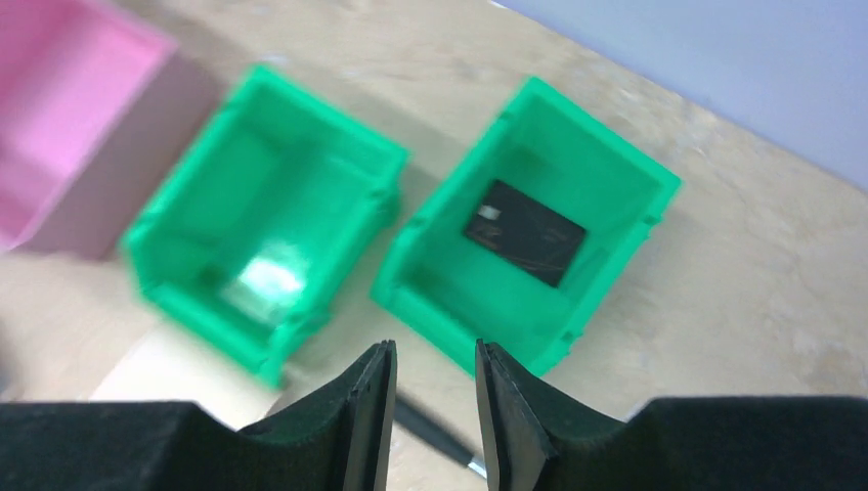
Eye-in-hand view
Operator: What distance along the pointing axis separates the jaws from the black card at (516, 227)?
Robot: 18.8 centimeters
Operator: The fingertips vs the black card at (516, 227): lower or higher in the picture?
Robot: lower
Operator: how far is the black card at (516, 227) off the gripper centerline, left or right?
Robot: right 6.4 centimeters
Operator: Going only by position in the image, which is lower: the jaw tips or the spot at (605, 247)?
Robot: the jaw tips
